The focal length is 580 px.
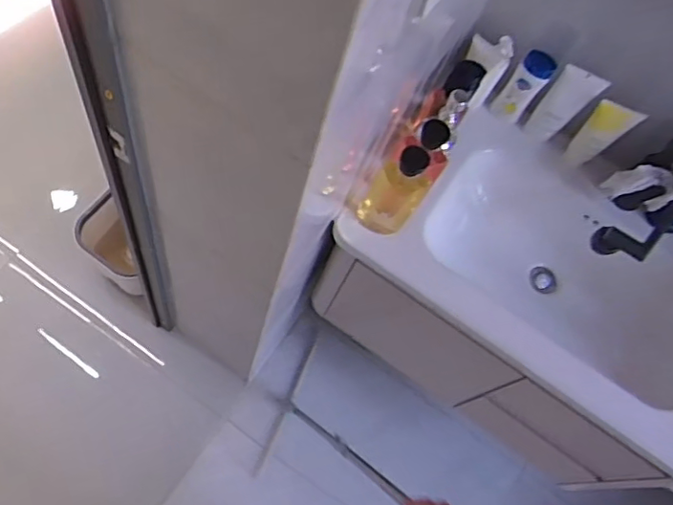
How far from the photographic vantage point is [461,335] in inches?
46.55

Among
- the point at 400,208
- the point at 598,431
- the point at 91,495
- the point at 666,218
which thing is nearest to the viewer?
the point at 400,208

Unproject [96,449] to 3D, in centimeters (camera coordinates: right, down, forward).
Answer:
(-74.3, 60.8, 169.5)

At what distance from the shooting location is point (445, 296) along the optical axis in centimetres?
116.1

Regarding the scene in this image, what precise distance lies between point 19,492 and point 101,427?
0.983ft

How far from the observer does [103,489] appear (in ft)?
5.423

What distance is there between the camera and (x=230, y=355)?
1.643m

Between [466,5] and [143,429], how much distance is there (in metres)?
1.438

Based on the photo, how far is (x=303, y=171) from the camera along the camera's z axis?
65.3 cm

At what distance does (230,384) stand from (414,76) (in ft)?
3.897

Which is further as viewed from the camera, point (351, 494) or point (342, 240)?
point (351, 494)

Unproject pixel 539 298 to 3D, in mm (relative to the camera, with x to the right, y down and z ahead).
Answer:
(474, 114, 1450)

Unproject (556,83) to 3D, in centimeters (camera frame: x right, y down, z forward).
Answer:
(42.2, -32.6, 122.6)

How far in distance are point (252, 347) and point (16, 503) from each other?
935 millimetres

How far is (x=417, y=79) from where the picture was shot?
107.9cm

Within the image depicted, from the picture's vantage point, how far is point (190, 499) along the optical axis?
166.3cm

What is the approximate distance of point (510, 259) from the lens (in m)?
1.420

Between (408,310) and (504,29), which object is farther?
(504,29)

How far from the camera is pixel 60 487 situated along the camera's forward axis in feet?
5.455

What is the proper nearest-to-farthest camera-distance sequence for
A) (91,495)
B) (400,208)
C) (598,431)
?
(400,208) → (598,431) → (91,495)

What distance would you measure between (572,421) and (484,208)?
484 mm

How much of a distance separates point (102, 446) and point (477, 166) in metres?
1.340

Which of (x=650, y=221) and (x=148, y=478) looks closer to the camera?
(x=650, y=221)
